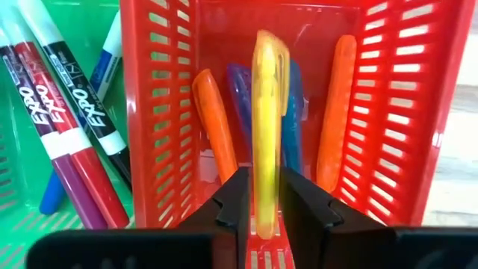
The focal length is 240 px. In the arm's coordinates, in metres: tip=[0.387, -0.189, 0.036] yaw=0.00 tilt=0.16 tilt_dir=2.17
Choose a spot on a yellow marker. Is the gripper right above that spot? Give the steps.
Yellow marker: pixel (264, 141)
Where the gripper would land: (267, 177)
Gap right in the image ≈ -0.002 m
Gap up in the image ≈ 0.018 m
Image right, in the arm's axes = (cos(yaw), sin(yaw)) = (cos(0.00), sin(0.00)) = (1.000, 0.000)
Image up, in the arm's axes = (-sin(yaw), cos(yaw)) = (0.000, 1.000)
Move = gap right * image right + gap up * image up = -0.002 * (1.000, 0.000) + 0.018 * (0.000, 1.000) = (-0.002, 0.018) m
New position = tip + move = (0.387, -0.189) + (-0.002, 0.018) = (0.385, -0.171) m
Length of the move = sqrt((-0.002)^2 + 0.018^2) = 0.018 m
Lined up (within 0.02 m)? 0.018 < 0.02, so yes
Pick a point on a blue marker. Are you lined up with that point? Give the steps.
Blue marker: pixel (112, 52)
Where the gripper would land: (267, 177)
Gap right in the image ≈ -0.084 m
Gap up in the image ≈ 0.056 m
Image right, in the arm's axes = (cos(yaw), sin(yaw)) = (cos(0.00), sin(0.00)) = (1.000, 0.000)
Image up, in the arm's axes = (-sin(yaw), cos(yaw)) = (0.000, 1.000)
Move = gap right * image right + gap up * image up = -0.084 * (1.000, 0.000) + 0.056 * (0.000, 1.000) = (-0.084, 0.056) m
New position = tip + move = (0.387, -0.189) + (-0.084, 0.056) = (0.303, -0.133) m
Length of the move = sqrt((-0.084)^2 + 0.056^2) = 0.101 m
Lined up (within 0.02 m)? 0.101 >= 0.02, so no
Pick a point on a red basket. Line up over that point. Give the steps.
Red basket: pixel (187, 36)
Where the gripper would land: (267, 177)
Gap right in the image ≈ -0.042 m
Gap up in the image ≈ 0.064 m
Image right, in the arm's axes = (cos(yaw), sin(yaw)) = (cos(0.00), sin(0.00)) = (1.000, 0.000)
Image up, in the arm's axes = (-sin(yaw), cos(yaw)) = (0.000, 1.000)
Move = gap right * image right + gap up * image up = -0.042 * (1.000, 0.000) + 0.064 * (0.000, 1.000) = (-0.042, 0.064) m
New position = tip + move = (0.387, -0.189) + (-0.042, 0.064) = (0.345, -0.125) m
Length of the move = sqrt((-0.042)^2 + 0.064^2) = 0.077 m
Already lined up (within 0.02 m)? 0.077 >= 0.02, so no
